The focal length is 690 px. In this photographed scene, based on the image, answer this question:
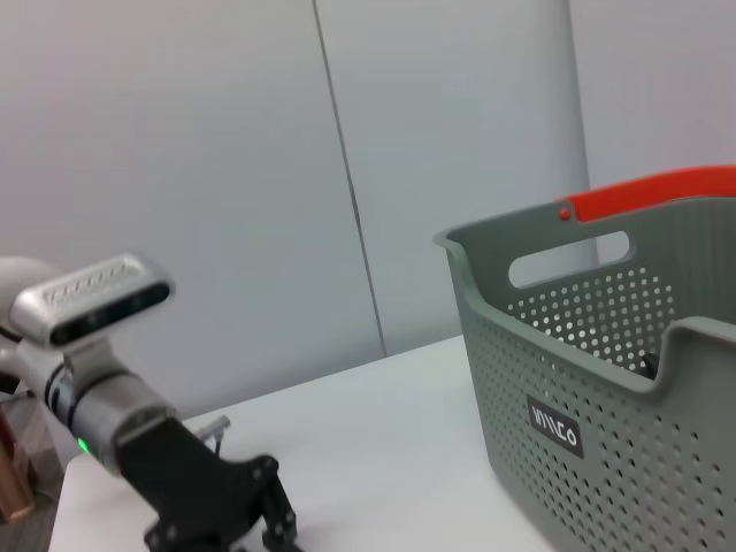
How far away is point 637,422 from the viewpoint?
0.31 metres

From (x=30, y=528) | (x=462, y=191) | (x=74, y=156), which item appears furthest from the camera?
(x=30, y=528)

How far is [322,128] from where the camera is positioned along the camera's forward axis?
82.0 cm

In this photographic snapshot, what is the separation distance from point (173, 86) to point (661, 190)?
1.673ft

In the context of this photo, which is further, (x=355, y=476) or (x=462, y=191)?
(x=462, y=191)

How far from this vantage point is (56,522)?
0.63 m

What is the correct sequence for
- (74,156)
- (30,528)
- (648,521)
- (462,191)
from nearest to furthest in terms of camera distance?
(648,521) → (74,156) → (462,191) → (30,528)

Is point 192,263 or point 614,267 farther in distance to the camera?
point 192,263

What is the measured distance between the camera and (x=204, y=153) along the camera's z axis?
0.79 m

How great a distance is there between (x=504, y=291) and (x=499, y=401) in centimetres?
12.3

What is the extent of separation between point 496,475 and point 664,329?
0.653 ft

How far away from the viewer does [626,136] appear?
0.80m

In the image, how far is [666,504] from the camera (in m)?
0.31

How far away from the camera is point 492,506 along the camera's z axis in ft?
1.70

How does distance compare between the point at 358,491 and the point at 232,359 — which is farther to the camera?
the point at 232,359

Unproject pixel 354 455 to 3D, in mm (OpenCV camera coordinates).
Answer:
(-19, 162, 636)

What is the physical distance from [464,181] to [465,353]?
221 millimetres

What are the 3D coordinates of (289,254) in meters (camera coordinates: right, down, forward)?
(-0.104, -0.029, 0.842)

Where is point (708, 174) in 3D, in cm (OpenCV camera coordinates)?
(27.2, -8.5, 57.4)

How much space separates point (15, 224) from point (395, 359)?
44.7cm

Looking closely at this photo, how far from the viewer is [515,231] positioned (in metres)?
0.56

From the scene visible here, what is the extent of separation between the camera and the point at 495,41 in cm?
85.5

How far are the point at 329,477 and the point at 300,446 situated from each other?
78mm
